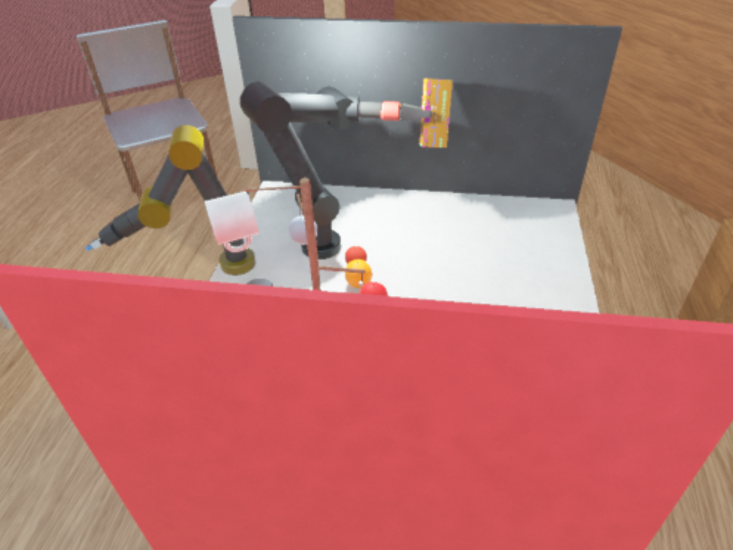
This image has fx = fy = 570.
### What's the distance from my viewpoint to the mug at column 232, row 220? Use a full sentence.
The distance from the camera to the mug at column 232, row 220 is 103 centimetres.

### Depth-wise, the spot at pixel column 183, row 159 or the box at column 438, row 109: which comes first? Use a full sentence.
Between the box at column 438, row 109 and the spot at pixel column 183, row 159, the nearer to the camera turns out to be the spot at pixel column 183, row 159.

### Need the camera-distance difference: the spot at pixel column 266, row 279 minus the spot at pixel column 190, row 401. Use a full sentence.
The spot at pixel column 266, row 279 sits deeper in the scene than the spot at pixel column 190, row 401, by 62 centimetres.

